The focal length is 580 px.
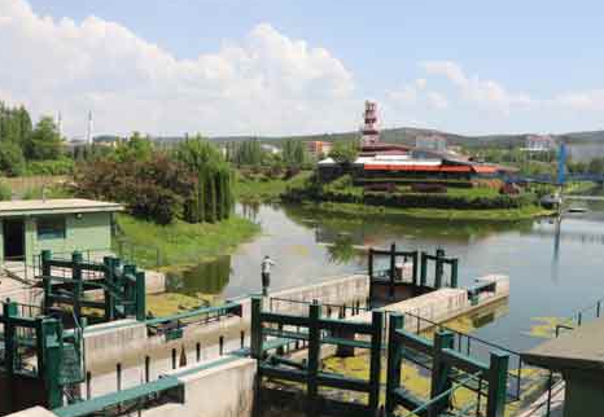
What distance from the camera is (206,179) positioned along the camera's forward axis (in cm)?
4429

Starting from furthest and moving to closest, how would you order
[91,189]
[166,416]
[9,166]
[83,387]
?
[9,166]
[91,189]
[83,387]
[166,416]

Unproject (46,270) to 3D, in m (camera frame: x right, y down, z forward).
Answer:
(-9.15, 2.20, 20.35)

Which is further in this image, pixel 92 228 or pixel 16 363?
pixel 92 228

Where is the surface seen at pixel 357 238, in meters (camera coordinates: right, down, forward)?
(4.82, 2.70, 51.80)

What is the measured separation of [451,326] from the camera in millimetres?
23079

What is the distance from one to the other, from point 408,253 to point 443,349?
15.3 metres

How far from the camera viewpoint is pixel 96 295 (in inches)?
904

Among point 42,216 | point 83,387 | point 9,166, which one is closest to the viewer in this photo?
point 83,387

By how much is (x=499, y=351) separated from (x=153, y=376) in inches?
460

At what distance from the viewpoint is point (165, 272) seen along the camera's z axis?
31.0m

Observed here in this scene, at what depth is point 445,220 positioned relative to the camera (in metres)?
70.1

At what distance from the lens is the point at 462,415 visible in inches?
401

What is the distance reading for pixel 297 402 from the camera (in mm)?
13564

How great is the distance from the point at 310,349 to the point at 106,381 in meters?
5.39

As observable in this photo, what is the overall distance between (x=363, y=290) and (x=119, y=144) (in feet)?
130

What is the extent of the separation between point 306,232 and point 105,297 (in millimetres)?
36456

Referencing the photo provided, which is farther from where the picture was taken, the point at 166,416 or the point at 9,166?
the point at 9,166

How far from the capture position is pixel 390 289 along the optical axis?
88.4ft

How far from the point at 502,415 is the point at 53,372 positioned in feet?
29.4

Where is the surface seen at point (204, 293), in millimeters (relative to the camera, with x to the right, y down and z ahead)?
(-4617, 4009, 27260)

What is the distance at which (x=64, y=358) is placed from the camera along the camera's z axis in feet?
43.9

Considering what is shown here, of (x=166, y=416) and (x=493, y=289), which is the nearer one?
(x=166, y=416)
